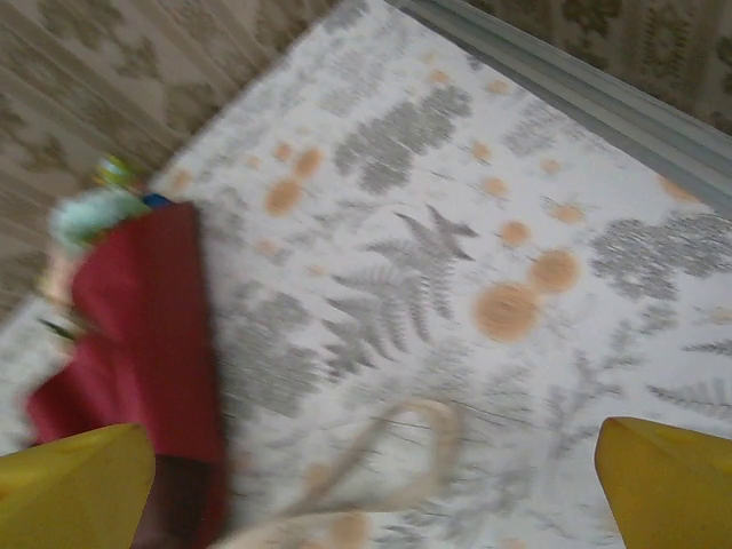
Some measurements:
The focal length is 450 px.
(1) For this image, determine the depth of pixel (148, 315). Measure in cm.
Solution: About 33.3 cm.
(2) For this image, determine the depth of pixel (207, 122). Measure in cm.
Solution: About 52.8 cm.
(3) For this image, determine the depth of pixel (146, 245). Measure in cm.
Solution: About 36.5 cm.
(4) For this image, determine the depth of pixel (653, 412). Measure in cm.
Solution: About 24.4 cm.
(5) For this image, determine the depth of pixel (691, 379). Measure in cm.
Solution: About 24.2 cm.
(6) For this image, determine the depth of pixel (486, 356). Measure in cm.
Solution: About 29.5 cm.
